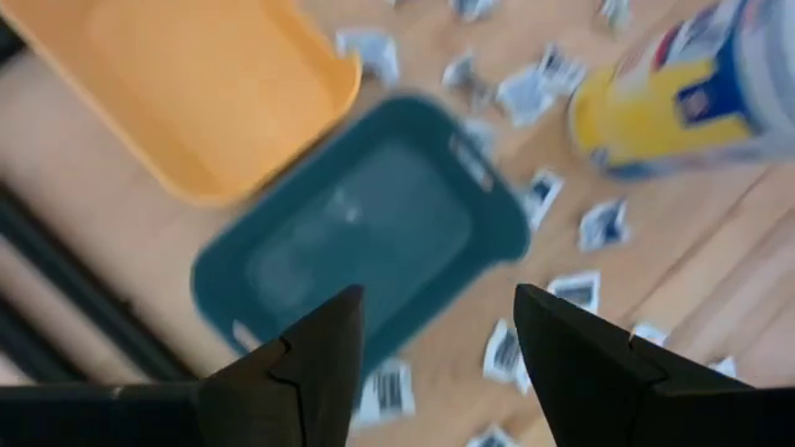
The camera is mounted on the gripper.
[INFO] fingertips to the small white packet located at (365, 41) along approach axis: 268 millimeters
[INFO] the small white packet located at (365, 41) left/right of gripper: Left
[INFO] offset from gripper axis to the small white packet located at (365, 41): Left 40 millimeters / up 87 millimeters
